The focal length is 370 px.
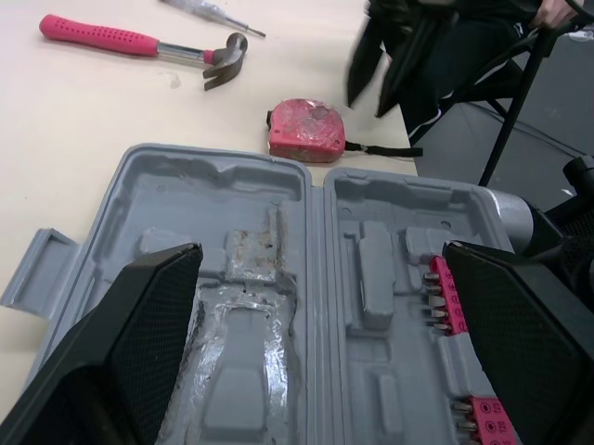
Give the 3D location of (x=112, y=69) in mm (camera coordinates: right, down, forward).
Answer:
(-158, -135, 314)

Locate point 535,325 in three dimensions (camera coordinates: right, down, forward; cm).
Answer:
(4.3, 1.8, 6.4)

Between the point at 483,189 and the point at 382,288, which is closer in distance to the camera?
the point at 382,288

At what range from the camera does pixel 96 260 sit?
7.38 inches

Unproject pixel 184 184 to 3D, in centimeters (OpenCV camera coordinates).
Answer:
(-7.2, -2.6, 23.6)

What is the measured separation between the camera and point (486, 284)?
8.0cm

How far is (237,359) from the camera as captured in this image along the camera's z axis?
17.7cm

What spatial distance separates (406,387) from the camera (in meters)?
0.176

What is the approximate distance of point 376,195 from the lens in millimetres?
240

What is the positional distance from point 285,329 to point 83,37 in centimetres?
31.6

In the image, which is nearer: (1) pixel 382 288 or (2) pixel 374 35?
(1) pixel 382 288

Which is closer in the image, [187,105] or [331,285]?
[331,285]

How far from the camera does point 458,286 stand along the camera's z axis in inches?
3.78

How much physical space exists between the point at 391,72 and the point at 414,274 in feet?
0.459

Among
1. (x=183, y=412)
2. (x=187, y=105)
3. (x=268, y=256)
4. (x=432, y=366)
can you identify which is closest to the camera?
(x=183, y=412)

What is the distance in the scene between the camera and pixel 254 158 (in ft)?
0.781

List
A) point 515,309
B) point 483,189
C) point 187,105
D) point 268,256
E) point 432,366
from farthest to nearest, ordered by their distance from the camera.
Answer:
point 187,105 > point 483,189 > point 268,256 > point 432,366 > point 515,309

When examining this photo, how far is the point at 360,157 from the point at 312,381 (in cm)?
17.1

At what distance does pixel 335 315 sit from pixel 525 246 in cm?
25.3

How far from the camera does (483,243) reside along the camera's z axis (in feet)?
0.761

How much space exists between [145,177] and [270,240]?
0.090 meters

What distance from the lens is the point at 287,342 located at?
7.28 inches

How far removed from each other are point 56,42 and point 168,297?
364 millimetres
